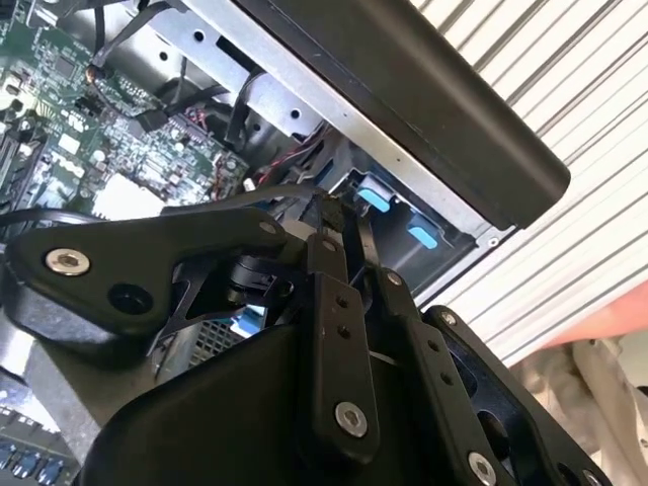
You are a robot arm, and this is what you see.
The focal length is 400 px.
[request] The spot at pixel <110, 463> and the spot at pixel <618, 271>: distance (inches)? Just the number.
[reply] 18.8
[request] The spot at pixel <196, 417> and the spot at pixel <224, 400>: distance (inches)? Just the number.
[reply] 0.2
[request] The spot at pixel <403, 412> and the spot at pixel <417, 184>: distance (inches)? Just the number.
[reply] 4.3
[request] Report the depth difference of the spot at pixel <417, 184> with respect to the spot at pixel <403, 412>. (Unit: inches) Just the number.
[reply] 3.6
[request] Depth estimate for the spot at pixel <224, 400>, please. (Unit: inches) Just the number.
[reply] 2.6
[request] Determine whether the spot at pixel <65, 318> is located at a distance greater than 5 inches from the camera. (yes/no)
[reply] No.
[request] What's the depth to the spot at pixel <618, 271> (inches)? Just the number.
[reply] 15.7
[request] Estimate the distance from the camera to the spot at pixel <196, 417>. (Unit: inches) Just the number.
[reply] 2.4
